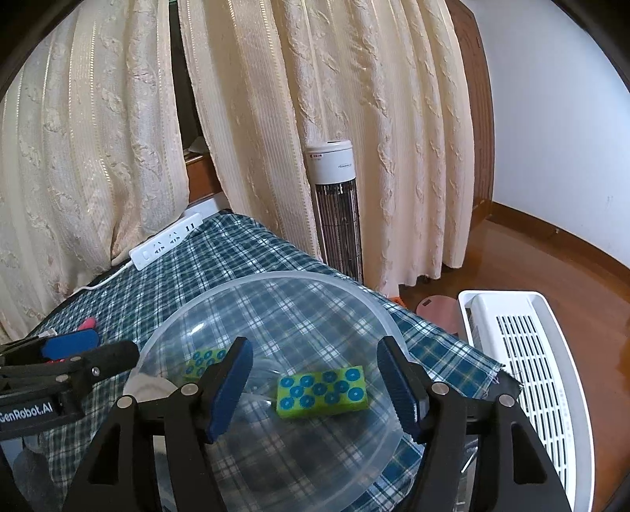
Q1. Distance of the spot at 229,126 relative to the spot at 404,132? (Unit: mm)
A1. 631 mm

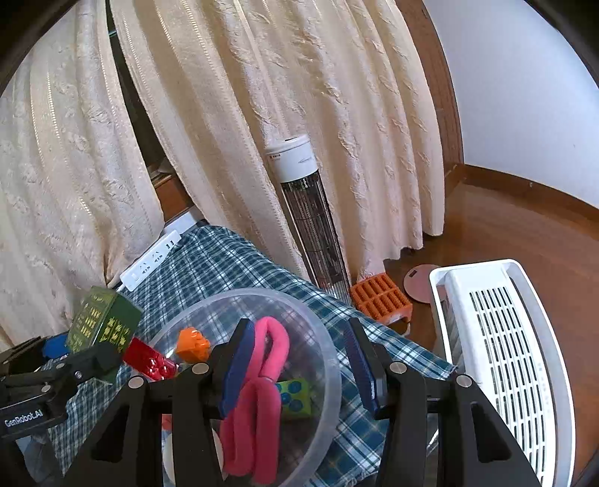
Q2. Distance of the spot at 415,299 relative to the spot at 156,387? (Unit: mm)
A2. 1140 mm

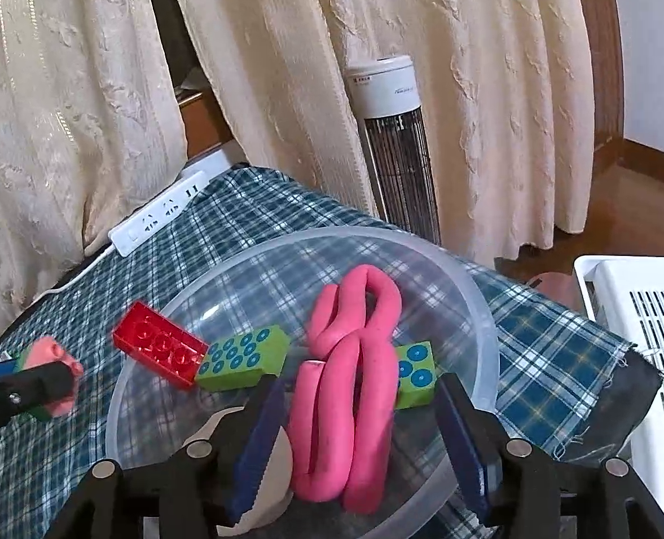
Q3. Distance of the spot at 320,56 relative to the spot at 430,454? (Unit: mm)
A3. 515 mm

